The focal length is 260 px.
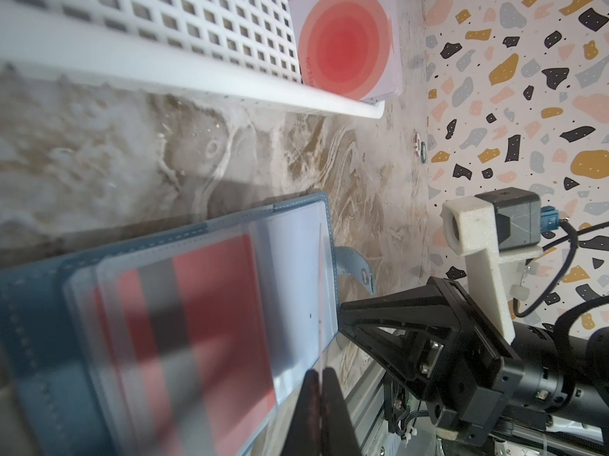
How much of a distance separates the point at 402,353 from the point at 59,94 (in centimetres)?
22.4

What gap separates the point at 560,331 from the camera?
164 millimetres

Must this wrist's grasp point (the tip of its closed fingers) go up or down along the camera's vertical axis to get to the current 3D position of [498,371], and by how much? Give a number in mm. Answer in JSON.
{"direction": "down", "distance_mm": 21}

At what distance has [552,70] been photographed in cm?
50.6

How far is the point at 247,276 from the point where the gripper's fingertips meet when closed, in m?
0.053

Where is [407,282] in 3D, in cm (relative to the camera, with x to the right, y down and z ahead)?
(16.7, 8.2, 39.8)

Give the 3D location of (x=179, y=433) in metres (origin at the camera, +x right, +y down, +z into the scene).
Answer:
(-0.044, 0.068, 0.090)

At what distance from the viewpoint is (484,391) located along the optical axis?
0.140 m

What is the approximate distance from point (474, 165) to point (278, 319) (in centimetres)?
64.1

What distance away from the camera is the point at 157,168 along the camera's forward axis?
97mm

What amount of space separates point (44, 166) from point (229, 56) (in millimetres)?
83

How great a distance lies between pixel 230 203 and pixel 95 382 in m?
0.075

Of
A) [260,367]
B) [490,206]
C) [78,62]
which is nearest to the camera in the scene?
[78,62]

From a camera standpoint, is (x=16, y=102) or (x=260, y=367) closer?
(x=16, y=102)

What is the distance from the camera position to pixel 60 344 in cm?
6.9

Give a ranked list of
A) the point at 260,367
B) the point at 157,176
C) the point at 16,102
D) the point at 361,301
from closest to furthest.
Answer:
the point at 16,102 < the point at 157,176 < the point at 260,367 < the point at 361,301

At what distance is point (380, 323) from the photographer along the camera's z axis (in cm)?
18.4

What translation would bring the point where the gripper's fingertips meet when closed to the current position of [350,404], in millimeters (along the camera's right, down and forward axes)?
(38, 97, 134)

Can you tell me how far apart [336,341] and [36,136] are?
196mm

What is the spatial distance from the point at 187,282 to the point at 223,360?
0.035m

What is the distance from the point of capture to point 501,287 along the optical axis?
0.149m

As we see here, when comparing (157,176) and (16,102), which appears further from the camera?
(157,176)

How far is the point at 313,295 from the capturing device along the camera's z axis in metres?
0.164

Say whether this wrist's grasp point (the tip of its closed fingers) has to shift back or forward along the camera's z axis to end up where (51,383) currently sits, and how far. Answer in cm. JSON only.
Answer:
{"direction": "back", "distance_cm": 2.4}

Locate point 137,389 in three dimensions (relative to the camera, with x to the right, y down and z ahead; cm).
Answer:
(-5.1, 4.7, 8.0)

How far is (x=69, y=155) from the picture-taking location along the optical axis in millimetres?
78

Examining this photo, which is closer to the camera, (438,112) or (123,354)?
(123,354)
